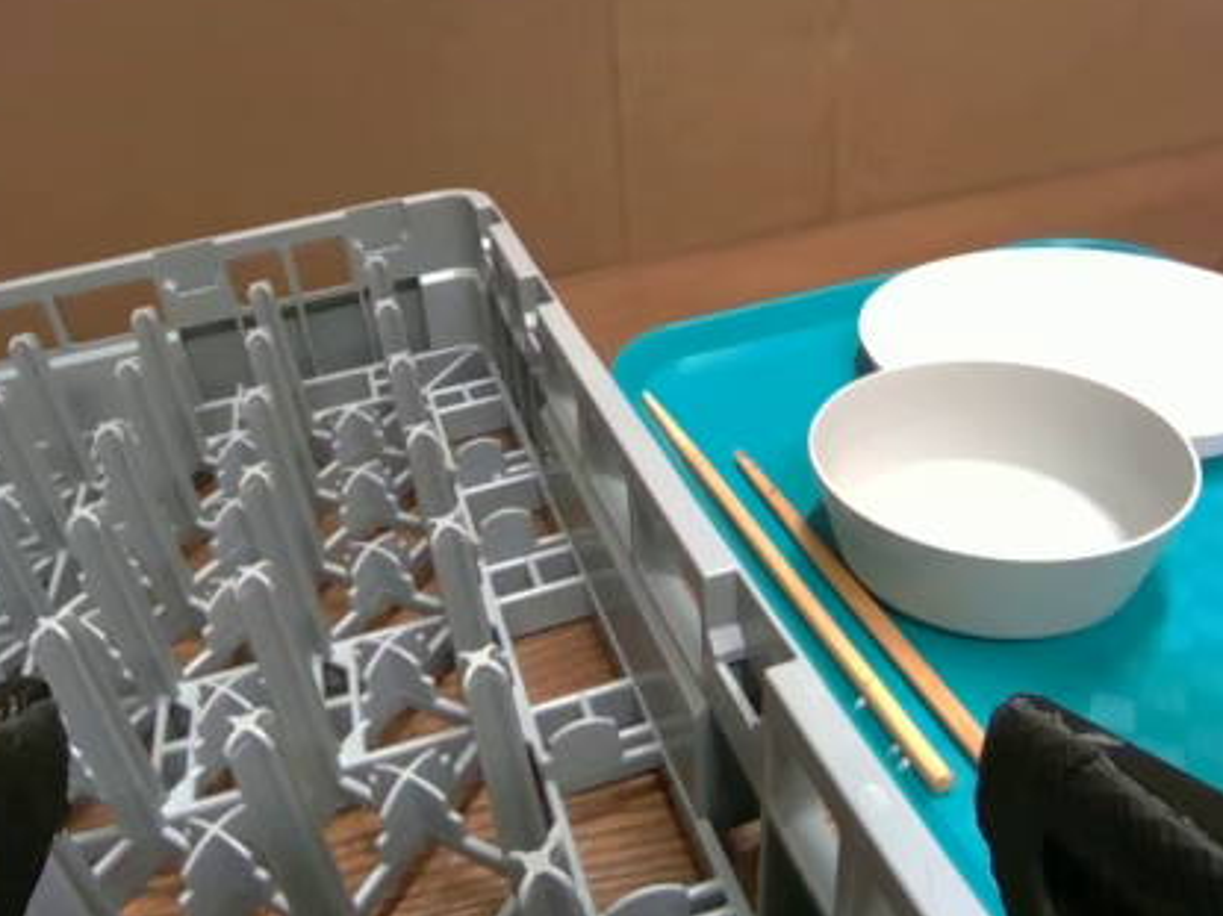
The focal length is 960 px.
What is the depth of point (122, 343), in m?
0.464
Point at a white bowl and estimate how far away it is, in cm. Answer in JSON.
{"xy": [1006, 475], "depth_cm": 36.6}
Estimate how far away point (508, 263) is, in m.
0.393
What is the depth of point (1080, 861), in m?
0.080
